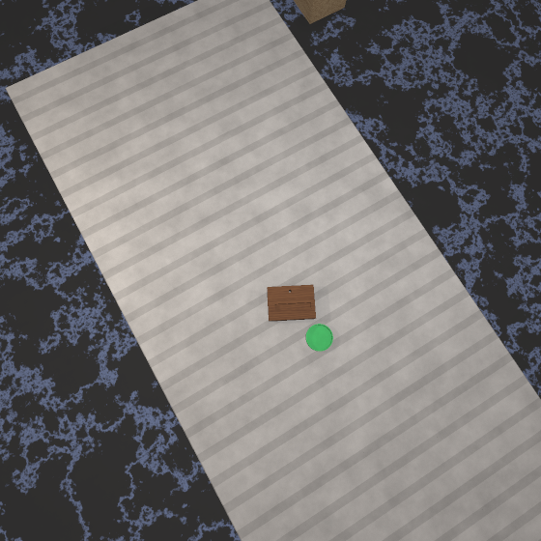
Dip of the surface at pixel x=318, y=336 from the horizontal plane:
0°
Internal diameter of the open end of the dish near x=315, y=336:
53 mm
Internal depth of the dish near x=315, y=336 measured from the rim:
7 mm
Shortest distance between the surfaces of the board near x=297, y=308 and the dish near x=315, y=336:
12 mm
